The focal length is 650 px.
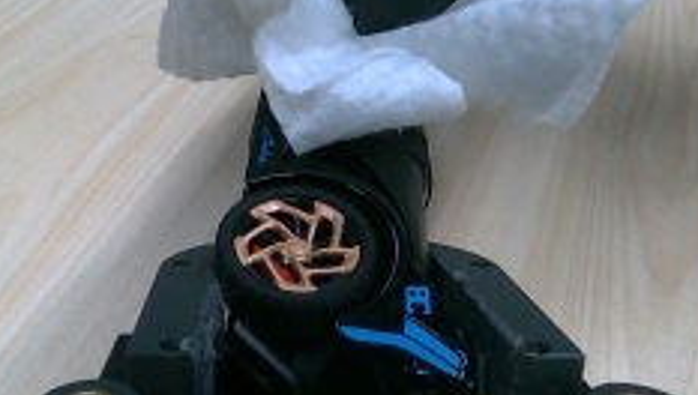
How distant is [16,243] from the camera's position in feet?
0.511

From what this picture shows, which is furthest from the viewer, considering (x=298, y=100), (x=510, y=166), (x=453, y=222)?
(x=510, y=166)

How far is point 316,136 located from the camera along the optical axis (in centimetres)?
8.4

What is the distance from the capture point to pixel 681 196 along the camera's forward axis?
21.0cm

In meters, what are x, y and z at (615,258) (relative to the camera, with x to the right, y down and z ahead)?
(0.072, 0.017, 0.187)

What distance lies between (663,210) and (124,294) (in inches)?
6.15

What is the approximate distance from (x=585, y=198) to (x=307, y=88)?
0.133 m

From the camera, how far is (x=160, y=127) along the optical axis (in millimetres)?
195

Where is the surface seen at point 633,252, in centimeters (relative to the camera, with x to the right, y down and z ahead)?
(7.8, 1.6, 18.9)

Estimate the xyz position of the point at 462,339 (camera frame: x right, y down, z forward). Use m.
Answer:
(0.014, 0.018, 0.084)

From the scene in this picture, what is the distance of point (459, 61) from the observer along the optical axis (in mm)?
101

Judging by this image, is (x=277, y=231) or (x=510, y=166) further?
(x=510, y=166)

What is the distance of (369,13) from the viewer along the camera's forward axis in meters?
0.099

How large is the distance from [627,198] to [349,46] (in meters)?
0.137

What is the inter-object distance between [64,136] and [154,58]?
0.047 metres

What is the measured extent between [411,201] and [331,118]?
0.64 inches

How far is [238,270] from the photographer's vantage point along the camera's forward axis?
7.4 cm

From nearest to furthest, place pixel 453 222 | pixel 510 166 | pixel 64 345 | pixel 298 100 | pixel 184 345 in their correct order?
pixel 184 345 < pixel 298 100 < pixel 64 345 < pixel 453 222 < pixel 510 166

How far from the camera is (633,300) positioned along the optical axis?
0.580 ft

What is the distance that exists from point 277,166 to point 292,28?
21 millimetres

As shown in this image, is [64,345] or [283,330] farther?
[64,345]

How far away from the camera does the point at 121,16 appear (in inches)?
9.14

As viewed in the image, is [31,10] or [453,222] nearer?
[453,222]
